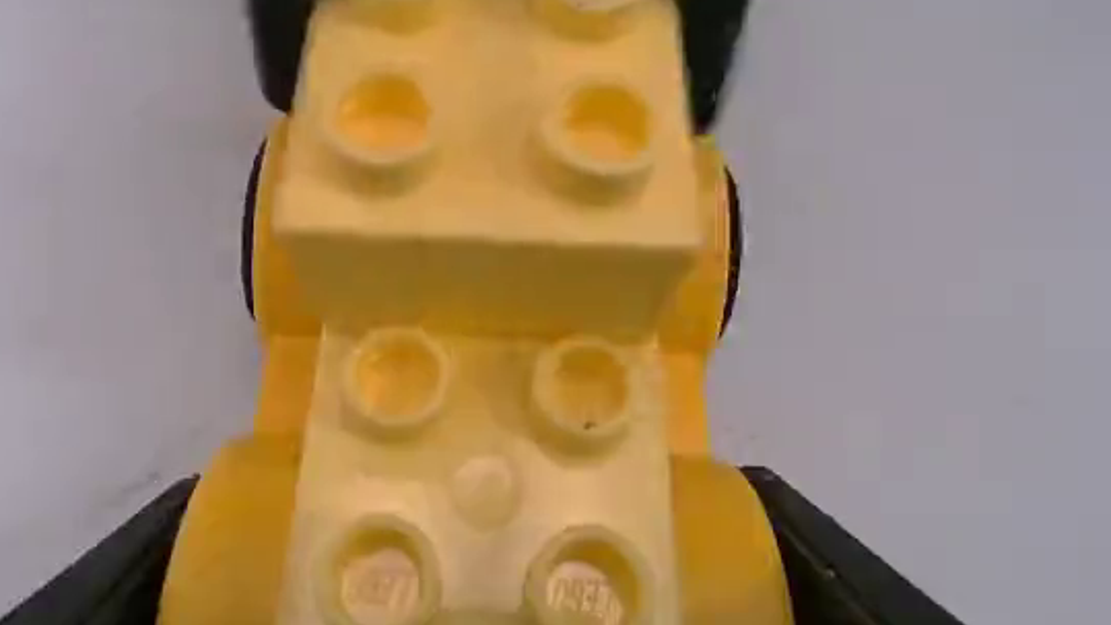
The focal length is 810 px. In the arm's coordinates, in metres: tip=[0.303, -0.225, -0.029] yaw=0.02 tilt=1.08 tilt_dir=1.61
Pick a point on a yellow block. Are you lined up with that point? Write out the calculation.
Yellow block: pixel (489, 73)
Spot straight below the gripper: (473, 516)
Gap right in the image ~ 0.002 m
Gap up in the image ~ 0.024 m
Image right, in the arm's axes = (cos(yaw), sin(yaw)) = (cos(0.02), sin(0.02)) = (1.000, 0.020)
Image up, in the arm's axes = (-sin(yaw), cos(yaw)) = (-0.020, 1.000)
Move = gap right * image right + gap up * image up = 0.002 * (1.000, 0.020) + 0.024 * (-0.020, 1.000) = (0.002, 0.024) m
New position = tip + move = (0.303, -0.225) + (0.002, 0.024) = (0.305, -0.201) m
Distance to move = sqrt(0.002**2 + 0.024**2) = 0.024 m
Lined up (within 0.02 m)? 0.024 >= 0.02, so no
